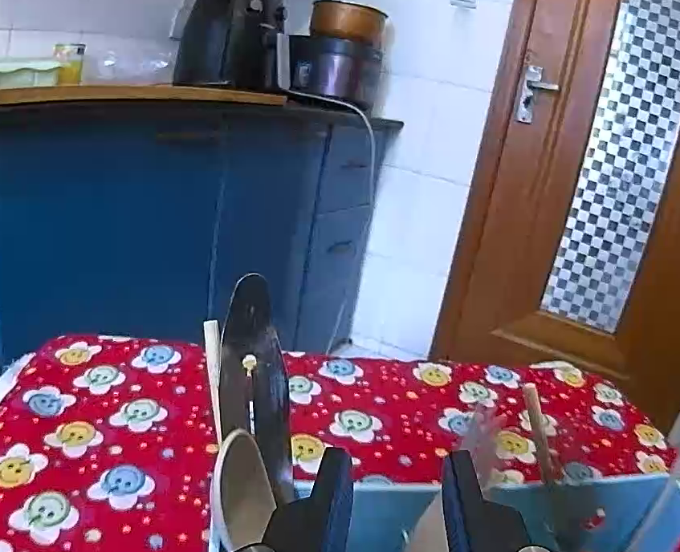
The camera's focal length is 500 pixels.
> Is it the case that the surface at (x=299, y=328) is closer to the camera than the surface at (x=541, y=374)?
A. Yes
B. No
B
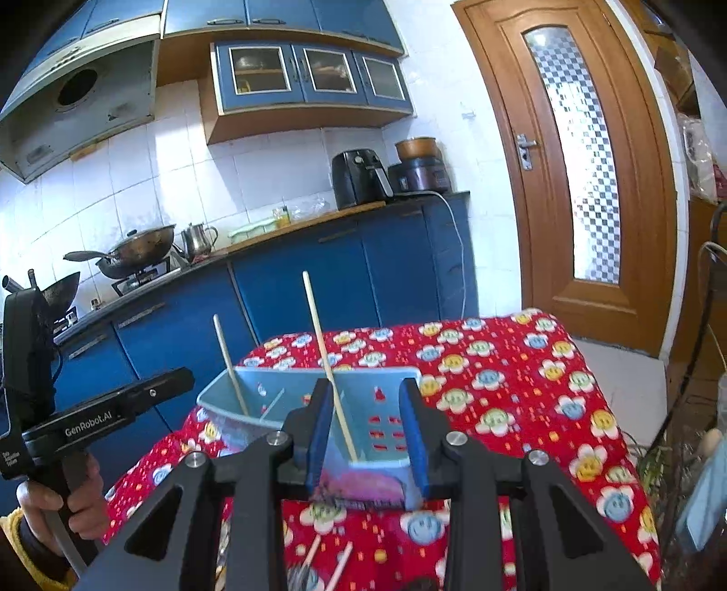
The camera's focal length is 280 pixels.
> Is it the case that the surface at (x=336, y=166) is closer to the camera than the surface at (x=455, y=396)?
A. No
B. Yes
A
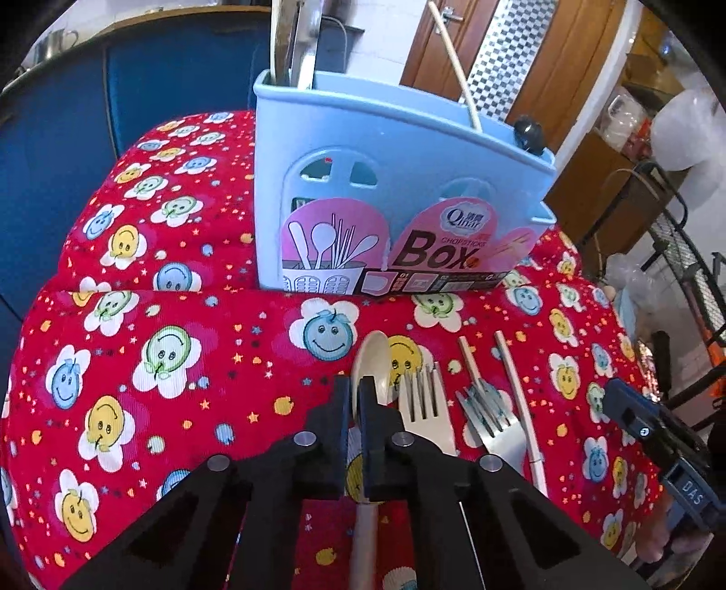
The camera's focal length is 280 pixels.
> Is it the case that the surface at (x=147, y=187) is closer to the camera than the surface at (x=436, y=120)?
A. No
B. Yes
A
